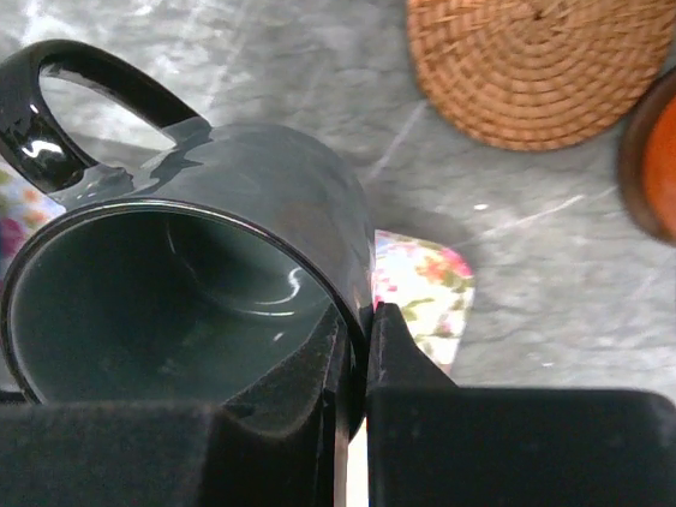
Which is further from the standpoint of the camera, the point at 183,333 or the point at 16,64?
the point at 183,333

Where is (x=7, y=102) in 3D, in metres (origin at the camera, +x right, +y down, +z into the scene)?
(-0.069, -0.032, 0.115)

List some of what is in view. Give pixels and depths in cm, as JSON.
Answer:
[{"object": "dark green cup", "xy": [181, 286], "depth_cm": 17.3}, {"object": "woven coaster", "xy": [543, 45], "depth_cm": 19.9}]

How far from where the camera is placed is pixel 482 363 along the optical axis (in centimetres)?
26.5

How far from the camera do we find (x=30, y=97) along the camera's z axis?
0.12 m

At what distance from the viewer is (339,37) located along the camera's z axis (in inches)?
8.17

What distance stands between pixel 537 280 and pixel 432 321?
0.179 feet

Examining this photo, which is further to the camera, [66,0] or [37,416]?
[66,0]

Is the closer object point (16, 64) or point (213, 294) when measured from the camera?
point (16, 64)

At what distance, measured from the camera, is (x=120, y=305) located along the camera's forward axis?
0.15 meters

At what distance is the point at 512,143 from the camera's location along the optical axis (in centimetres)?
21.5

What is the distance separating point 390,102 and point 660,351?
0.627 ft

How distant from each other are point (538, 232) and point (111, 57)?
0.18 m

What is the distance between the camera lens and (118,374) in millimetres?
151

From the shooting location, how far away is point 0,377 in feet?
0.90

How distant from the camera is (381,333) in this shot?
0.11 metres

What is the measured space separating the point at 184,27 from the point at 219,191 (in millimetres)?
125

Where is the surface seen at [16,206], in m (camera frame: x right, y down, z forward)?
(-0.139, -0.021, 0.239)
